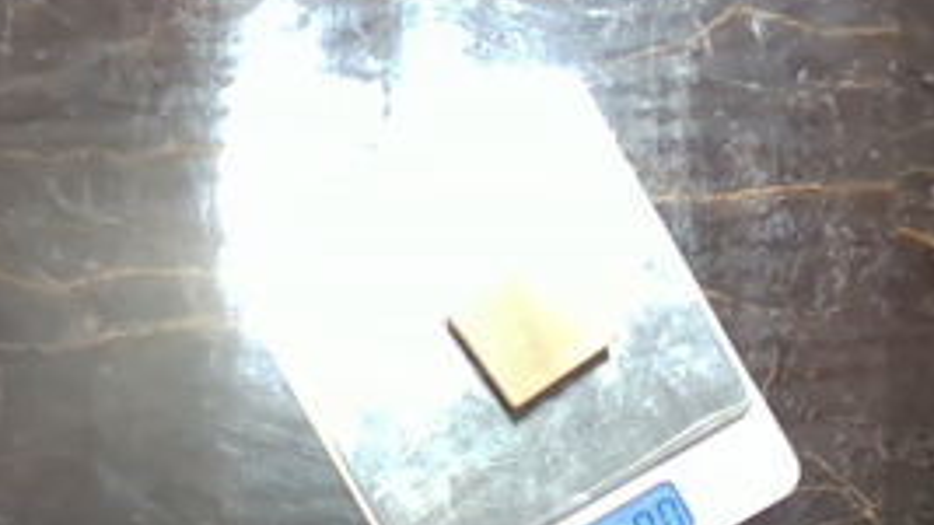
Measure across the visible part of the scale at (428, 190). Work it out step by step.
Real span ≈ 10.5 cm
Edges: (293, 383), (639, 185)
Apparent span = √((639 - 293)² + (383 - 185)²) = 399 px
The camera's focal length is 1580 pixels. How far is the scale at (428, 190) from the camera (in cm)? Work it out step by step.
Distance from the camera = focal length × real span / apparent span = 1580 × 10.5 / 399 = 41.6 cm
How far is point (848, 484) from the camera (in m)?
0.422
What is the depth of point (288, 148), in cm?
42.1
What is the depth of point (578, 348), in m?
0.406
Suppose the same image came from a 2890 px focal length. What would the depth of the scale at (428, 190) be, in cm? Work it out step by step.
Distance from the camera = focal length × real span / apparent span = 2890 × 10.5 / 399 = 76.1 cm
